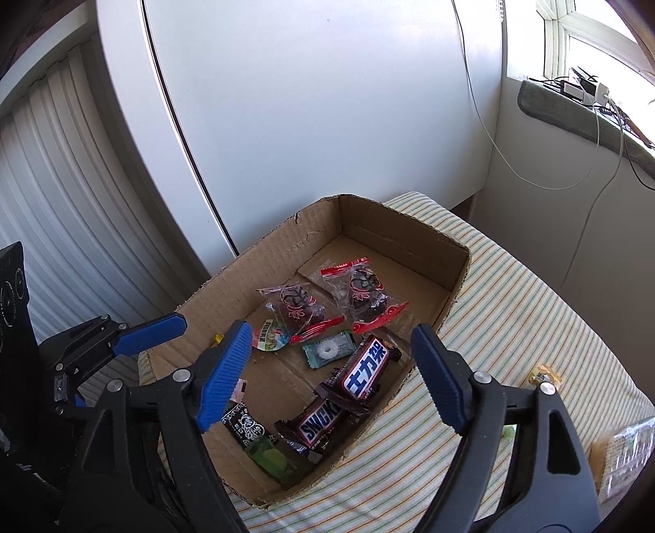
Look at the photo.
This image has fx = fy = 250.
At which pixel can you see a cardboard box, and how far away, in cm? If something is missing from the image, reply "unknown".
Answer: <393, 234>, 25.8 cm
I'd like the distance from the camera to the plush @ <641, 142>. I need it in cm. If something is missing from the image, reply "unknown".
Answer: unknown
